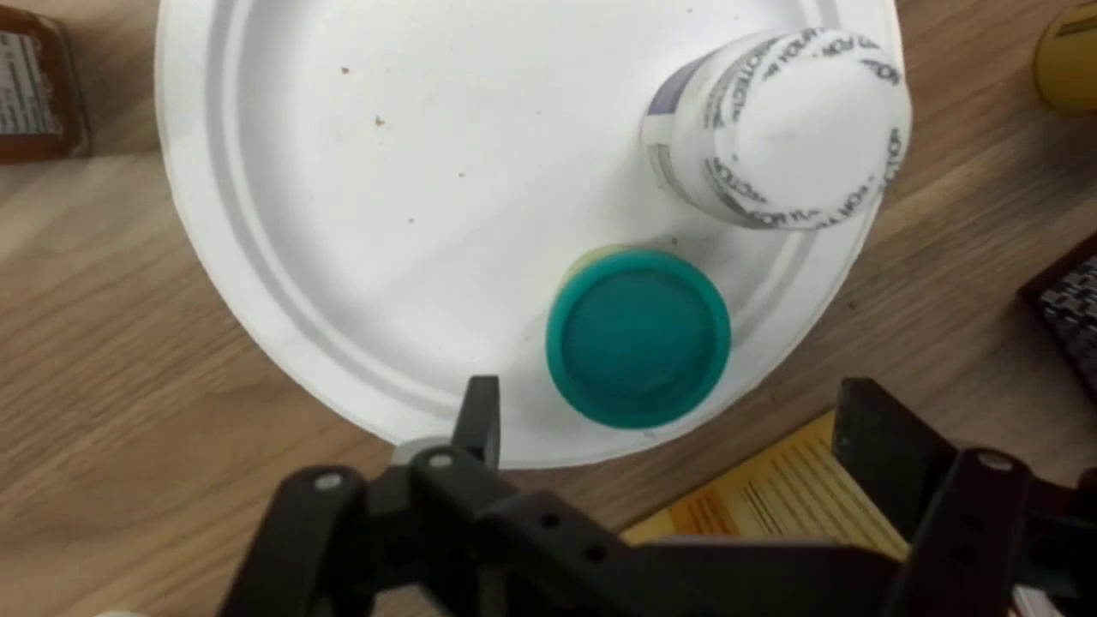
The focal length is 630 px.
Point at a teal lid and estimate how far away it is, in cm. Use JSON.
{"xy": [638, 338], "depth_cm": 17.2}
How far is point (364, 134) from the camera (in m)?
0.202
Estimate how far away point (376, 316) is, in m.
0.218
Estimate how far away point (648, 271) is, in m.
0.166
